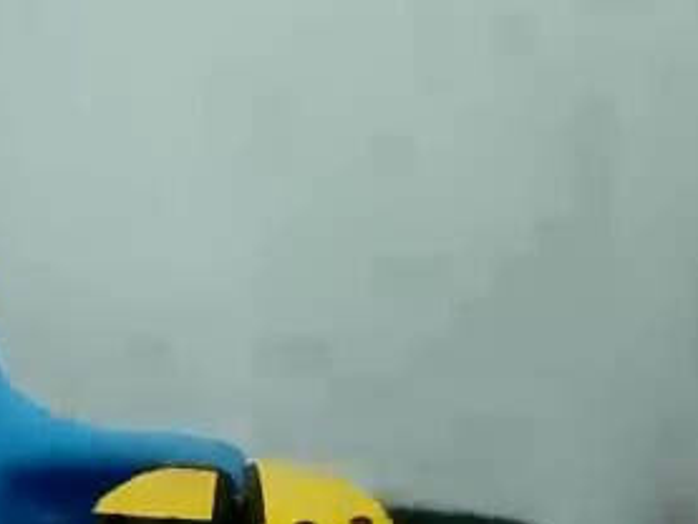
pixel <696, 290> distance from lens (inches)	19
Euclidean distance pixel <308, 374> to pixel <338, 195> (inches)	8
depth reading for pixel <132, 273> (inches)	24
